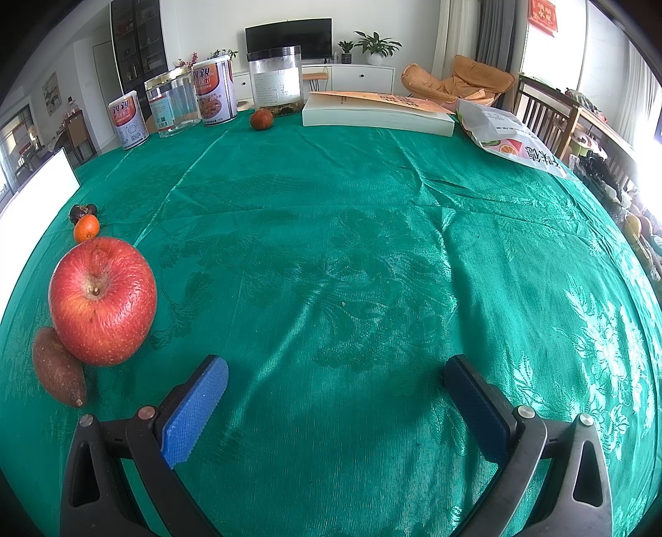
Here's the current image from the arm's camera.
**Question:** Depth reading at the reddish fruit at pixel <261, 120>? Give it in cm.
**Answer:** Somewhere near 27.6 cm.

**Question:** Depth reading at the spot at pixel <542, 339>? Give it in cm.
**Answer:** Somewhere near 11.4 cm.

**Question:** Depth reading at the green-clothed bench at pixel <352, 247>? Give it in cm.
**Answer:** Somewhere near 15.5 cm.

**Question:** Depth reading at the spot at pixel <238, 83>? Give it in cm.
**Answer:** Somewhere near 185.7 cm.

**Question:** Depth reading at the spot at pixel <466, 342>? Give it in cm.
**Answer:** Somewhere near 11.7 cm.

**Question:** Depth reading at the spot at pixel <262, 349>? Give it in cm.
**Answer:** Somewhere near 11.7 cm.

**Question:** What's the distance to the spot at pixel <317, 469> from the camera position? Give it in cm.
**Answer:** The depth is 8.5 cm.

